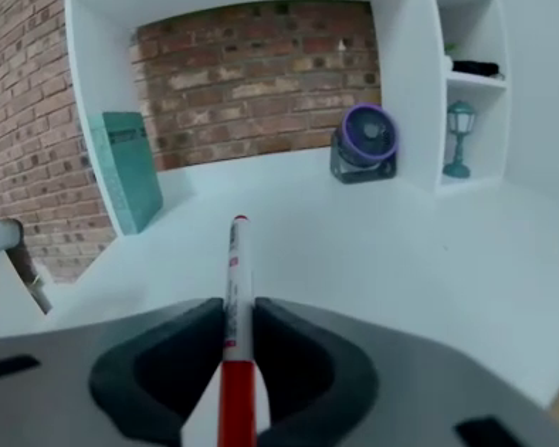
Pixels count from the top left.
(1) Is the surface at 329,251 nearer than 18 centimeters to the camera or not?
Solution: no
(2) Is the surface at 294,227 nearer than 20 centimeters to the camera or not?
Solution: no
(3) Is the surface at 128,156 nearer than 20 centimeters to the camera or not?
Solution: no
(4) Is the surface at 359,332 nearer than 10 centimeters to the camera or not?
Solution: yes
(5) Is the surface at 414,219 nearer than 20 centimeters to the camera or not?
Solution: no
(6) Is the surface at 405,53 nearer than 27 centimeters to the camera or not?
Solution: no
